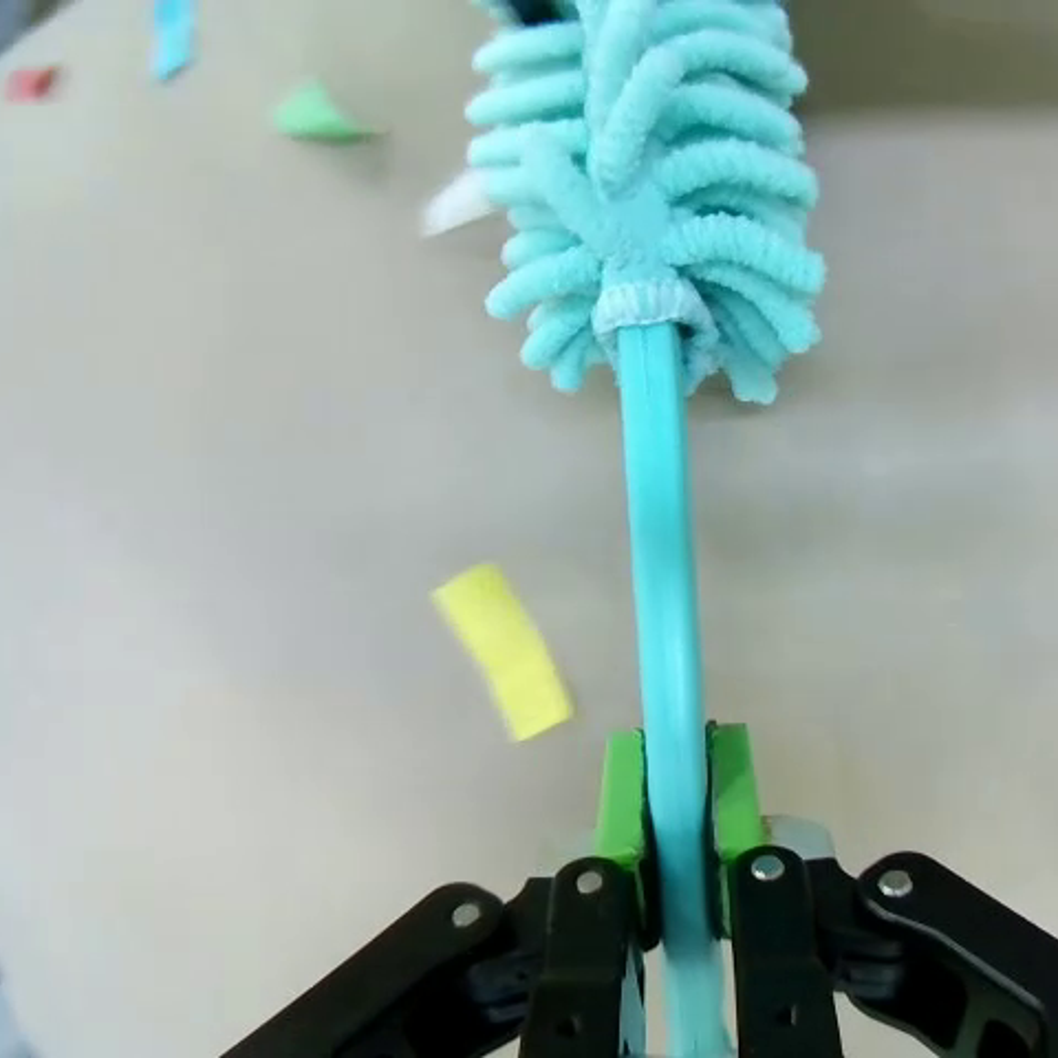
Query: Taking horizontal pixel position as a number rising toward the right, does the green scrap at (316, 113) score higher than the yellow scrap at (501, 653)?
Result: No
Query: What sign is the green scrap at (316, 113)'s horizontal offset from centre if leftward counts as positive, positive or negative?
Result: Positive
